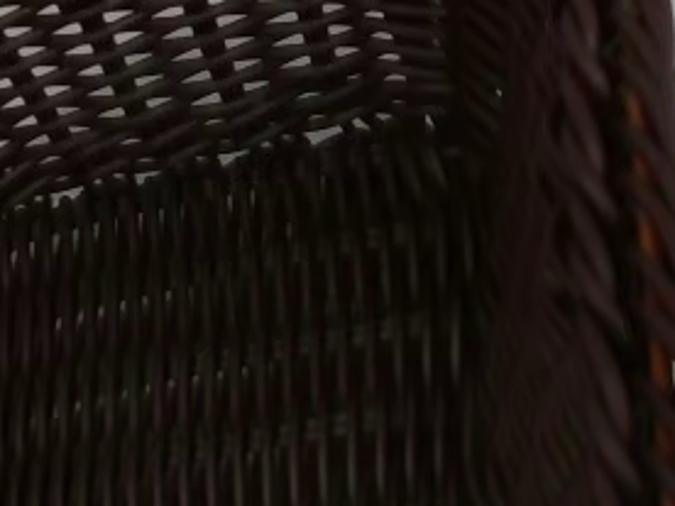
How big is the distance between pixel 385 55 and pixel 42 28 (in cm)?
7.8

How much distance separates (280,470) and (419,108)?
91 millimetres

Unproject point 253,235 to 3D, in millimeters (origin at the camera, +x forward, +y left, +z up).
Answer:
(356, 20, 4)

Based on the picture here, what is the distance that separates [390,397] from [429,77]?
0.243 ft

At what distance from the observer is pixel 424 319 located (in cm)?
32.7

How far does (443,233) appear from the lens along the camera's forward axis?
337 mm

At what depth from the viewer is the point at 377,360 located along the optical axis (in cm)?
32.6

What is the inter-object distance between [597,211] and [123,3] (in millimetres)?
158

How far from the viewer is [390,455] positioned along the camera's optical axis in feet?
1.026

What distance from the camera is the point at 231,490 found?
0.321 meters

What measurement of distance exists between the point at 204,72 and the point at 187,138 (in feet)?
0.073

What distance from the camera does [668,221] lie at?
0.203 metres

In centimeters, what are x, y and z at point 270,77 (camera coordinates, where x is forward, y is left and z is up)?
(34.9, 1.6, 4.1)

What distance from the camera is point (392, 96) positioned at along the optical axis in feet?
1.147

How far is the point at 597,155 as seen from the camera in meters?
0.213

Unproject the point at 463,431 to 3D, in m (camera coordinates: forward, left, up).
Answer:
(0.310, -0.026, -0.037)

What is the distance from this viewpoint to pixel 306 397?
32.7 centimetres

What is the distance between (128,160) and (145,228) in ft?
0.058
